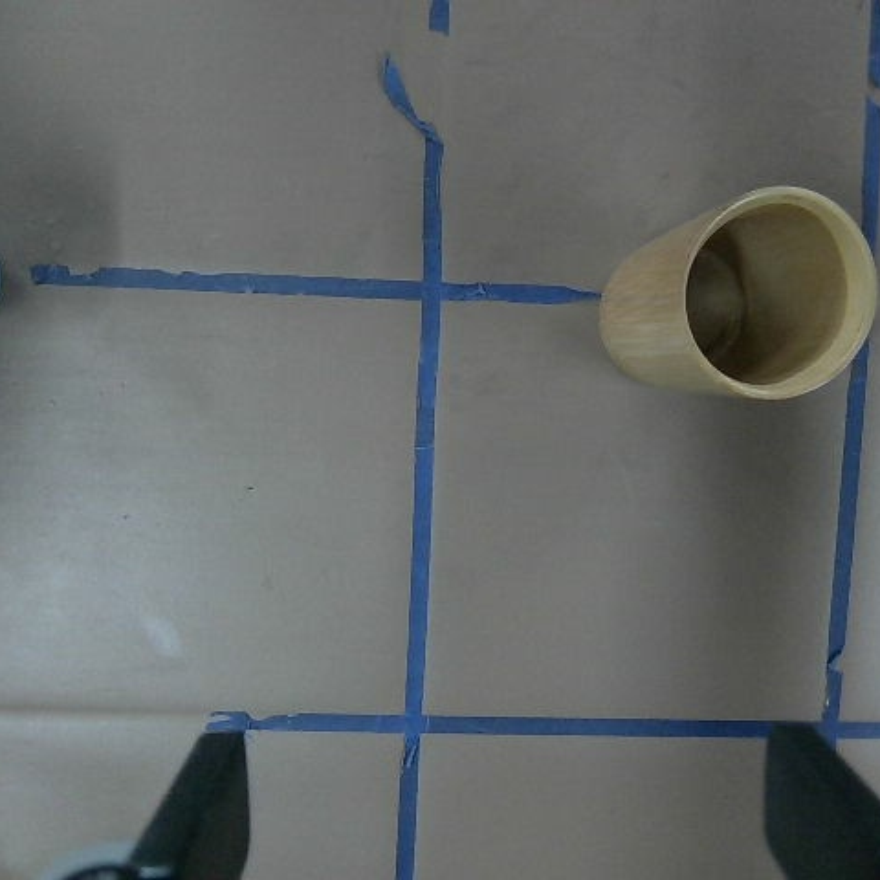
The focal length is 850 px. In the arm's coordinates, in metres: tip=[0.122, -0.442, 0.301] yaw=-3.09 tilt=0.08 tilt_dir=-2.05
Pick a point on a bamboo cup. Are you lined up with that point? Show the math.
Bamboo cup: at (750, 301)
Where the gripper would land: (439, 535)
Error right in the image ≈ 0.165 m
Error up in the image ≈ 0.123 m
Image right, in the arm's axes = (cos(yaw), sin(yaw)) = (cos(-3.09), sin(-3.09)) = (-0.999, -0.052)
Image up, in the arm's axes = (-sin(yaw), cos(yaw)) = (0.052, -0.999)
Move = error right · image right + error up · image up = 0.165 · (-0.999, -0.052) + 0.123 · (0.052, -0.999) = (-0.158, -0.131) m
Goal = tip + move = (0.122, -0.442) + (-0.158, -0.131) = (-0.036, -0.573) m
Distance to move = √((-0.158)² + (-0.131)²) = 0.205 m
Lined up (within 0.02 m)? 0.205 ≥ 0.02, so no
